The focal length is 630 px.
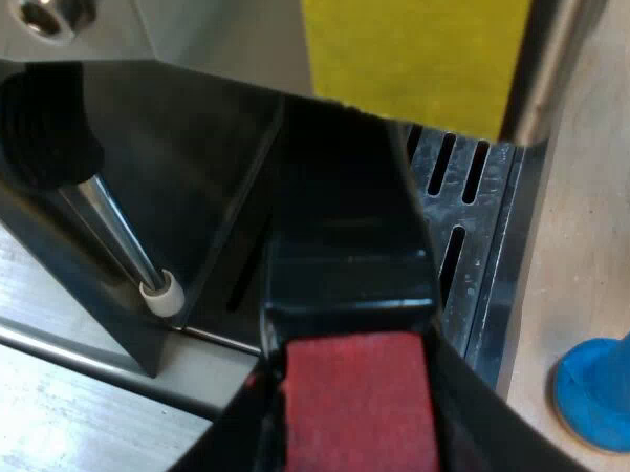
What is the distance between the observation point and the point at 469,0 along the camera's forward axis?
65mm

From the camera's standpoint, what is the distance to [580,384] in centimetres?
27.1

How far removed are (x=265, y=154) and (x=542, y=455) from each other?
9.16 inches

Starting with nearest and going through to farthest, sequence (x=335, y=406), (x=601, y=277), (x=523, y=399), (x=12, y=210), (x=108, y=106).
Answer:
(x=335, y=406) → (x=12, y=210) → (x=108, y=106) → (x=523, y=399) → (x=601, y=277)

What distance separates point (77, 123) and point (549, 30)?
0.118 metres

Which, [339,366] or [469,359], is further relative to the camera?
[469,359]

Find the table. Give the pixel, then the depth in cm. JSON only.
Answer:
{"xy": [606, 168], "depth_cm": 35.0}

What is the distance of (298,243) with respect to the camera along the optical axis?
0.092 meters

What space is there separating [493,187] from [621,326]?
96 millimetres

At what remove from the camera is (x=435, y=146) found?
11.54 inches

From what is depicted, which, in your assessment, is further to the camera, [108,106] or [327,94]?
[108,106]

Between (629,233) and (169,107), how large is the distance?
24.4 centimetres

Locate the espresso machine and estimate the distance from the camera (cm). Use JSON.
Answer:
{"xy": [218, 21], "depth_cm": 8.4}

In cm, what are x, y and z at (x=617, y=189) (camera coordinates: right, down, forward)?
(16.4, -2.5, 34.2)

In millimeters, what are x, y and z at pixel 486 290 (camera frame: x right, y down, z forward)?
(69, 22, 255)

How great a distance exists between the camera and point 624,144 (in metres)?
0.358

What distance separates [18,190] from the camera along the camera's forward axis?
155 millimetres

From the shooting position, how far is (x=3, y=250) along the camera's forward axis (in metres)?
0.278

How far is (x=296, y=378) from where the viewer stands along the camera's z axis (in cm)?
8.4
